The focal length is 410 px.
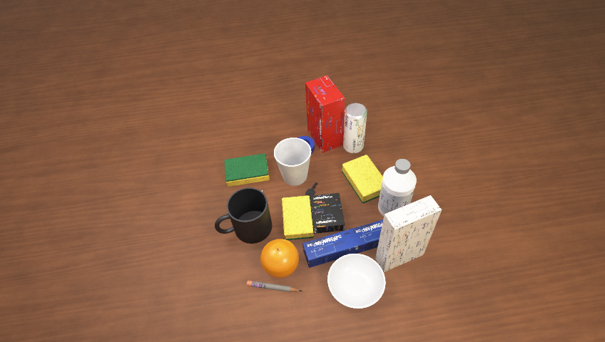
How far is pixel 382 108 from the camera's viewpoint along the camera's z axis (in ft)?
3.826

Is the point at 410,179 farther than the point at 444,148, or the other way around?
the point at 444,148

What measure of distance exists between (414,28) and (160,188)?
3.173ft

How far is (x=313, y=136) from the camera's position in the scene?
3.597 ft

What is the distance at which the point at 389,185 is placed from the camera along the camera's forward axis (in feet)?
2.835

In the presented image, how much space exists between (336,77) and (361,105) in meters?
0.303

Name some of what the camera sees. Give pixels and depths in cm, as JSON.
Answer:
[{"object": "box", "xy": [342, 244], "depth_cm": 87.5}, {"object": "bowl", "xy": [356, 281], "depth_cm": 85.7}, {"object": "sponge", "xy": [363, 178], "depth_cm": 98.2}, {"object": "bottle", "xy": [397, 187], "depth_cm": 85.6}]

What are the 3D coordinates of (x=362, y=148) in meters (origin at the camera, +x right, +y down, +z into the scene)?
(0.154, -0.058, 1.066)

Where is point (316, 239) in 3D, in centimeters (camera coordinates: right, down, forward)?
(3.0, 14.7, 88.4)

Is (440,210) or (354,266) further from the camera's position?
(354,266)

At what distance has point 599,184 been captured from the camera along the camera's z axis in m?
0.977

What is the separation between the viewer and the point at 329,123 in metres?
1.001

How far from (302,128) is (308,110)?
0.090 meters

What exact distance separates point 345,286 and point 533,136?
64.8 cm

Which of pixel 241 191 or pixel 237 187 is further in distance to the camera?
pixel 237 187

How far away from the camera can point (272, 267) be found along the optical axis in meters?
0.825

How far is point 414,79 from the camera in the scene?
4.051 feet

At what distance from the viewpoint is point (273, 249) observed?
0.834m
